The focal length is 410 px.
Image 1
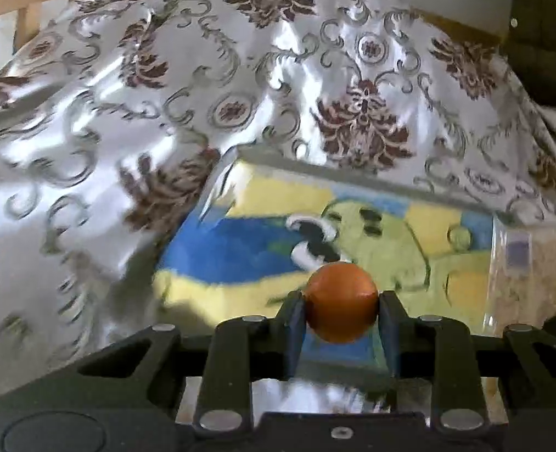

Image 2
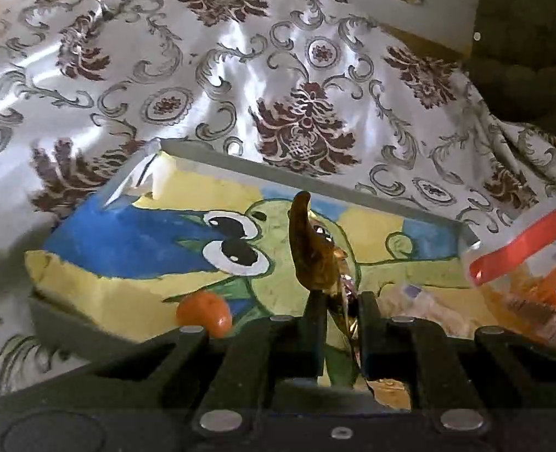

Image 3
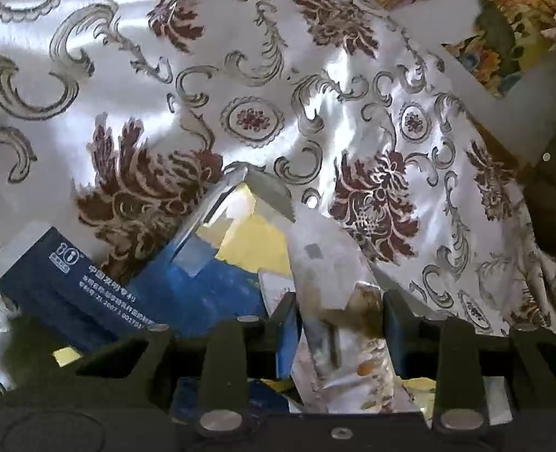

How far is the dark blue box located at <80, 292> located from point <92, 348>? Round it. Approximately 3cm
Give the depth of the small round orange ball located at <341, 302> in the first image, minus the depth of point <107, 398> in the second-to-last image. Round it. 7cm
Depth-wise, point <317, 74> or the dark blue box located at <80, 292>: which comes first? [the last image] The dark blue box located at <80, 292>
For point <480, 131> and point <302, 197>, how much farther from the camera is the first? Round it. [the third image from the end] Approximately 19cm
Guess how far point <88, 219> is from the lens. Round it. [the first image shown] Approximately 31cm
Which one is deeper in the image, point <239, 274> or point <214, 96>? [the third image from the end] Point <214, 96>
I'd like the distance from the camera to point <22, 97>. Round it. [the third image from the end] Approximately 35cm
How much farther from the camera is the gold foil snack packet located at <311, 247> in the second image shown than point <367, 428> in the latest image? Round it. 9cm
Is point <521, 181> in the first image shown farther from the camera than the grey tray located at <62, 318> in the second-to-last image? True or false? True
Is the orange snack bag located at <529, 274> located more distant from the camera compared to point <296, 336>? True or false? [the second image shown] True
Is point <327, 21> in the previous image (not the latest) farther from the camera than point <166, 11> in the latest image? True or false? True
